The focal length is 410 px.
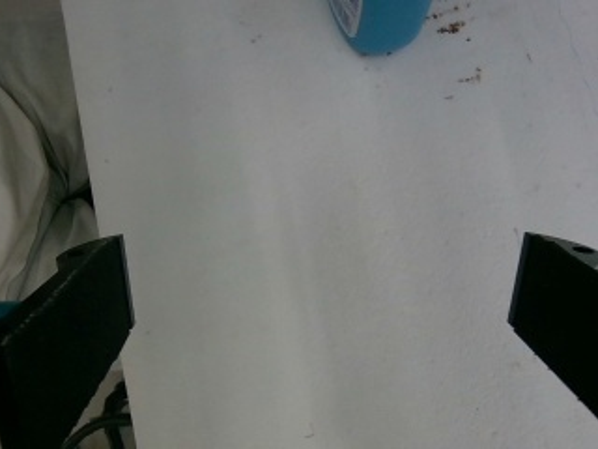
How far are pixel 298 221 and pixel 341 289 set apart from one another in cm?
4.6

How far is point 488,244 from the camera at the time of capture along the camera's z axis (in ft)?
0.77

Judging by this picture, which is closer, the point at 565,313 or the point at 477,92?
the point at 565,313

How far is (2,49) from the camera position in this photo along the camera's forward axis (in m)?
0.38

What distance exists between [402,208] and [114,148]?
0.18 metres

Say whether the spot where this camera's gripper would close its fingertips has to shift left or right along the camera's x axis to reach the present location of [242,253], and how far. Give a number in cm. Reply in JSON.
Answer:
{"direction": "left", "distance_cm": 3.6}

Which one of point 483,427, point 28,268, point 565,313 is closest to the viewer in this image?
point 565,313

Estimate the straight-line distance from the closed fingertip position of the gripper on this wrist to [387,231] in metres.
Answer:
0.13

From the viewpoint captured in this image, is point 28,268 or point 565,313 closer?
point 565,313

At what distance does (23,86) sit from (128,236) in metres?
0.25

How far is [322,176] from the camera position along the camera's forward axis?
0.795 ft

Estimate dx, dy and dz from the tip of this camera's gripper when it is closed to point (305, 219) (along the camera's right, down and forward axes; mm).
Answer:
(1, -9, 127)

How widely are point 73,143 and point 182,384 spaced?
30.3 cm

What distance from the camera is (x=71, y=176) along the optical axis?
43.2 cm

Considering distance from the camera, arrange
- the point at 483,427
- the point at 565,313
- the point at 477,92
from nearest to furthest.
the point at 565,313
the point at 483,427
the point at 477,92

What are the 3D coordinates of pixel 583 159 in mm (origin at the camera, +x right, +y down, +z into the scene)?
(160, -36, 236)

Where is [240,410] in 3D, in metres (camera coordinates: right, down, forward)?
(-0.034, 0.106, 0.229)

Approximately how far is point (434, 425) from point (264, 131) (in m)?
0.19

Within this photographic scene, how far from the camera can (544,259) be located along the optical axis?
3.44 inches

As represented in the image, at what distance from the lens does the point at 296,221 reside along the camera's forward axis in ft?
0.79

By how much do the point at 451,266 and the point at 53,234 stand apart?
362 mm

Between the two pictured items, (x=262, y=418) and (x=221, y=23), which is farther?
(x=221, y=23)

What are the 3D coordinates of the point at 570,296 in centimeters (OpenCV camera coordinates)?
(5.2, 1.4, 8.1)

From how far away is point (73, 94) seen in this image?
39.5 cm

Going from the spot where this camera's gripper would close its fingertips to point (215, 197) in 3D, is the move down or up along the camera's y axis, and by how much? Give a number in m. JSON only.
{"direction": "up", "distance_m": 0.023}

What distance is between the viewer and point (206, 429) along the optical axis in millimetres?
229

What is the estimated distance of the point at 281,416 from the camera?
0.23m
